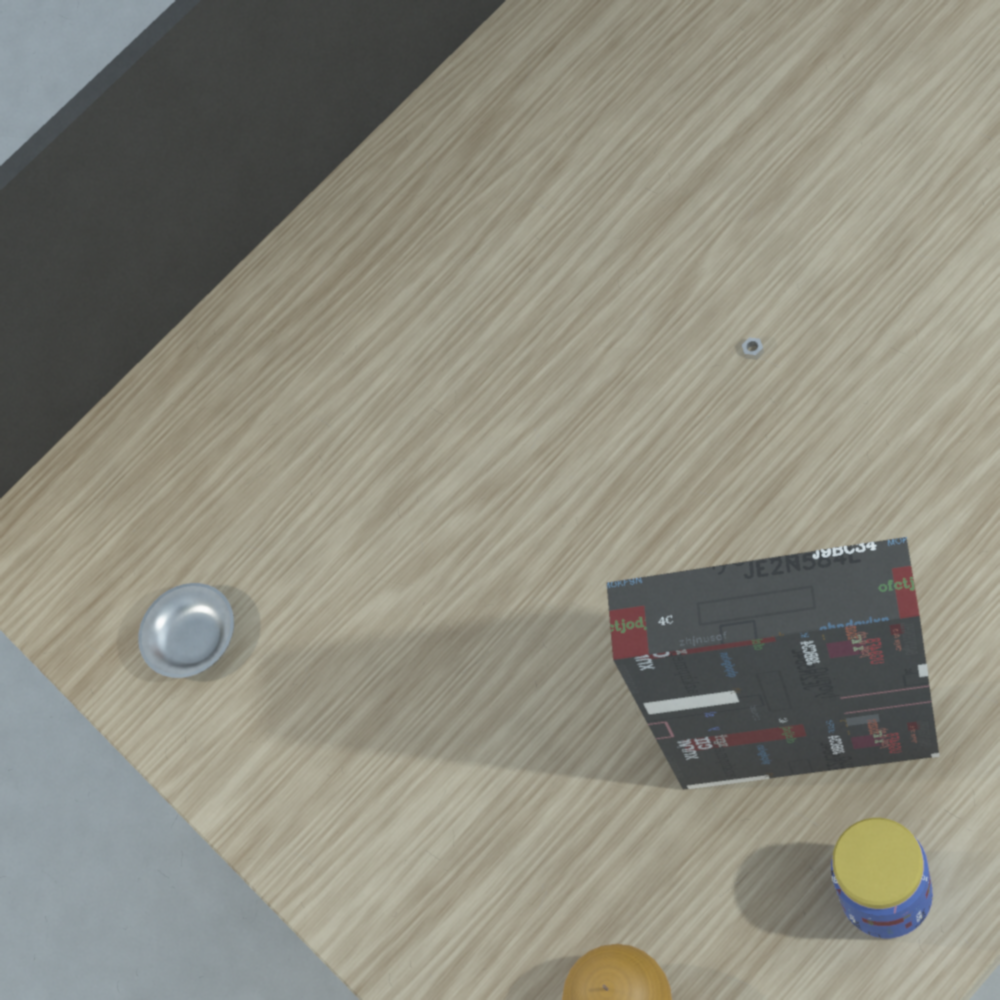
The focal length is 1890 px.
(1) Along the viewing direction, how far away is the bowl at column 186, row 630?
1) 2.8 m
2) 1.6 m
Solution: 2
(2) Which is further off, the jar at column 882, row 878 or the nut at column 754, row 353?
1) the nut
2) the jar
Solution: 1
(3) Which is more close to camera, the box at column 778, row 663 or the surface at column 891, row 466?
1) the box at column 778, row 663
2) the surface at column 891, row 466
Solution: 1
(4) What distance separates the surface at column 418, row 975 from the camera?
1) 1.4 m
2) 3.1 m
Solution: 1
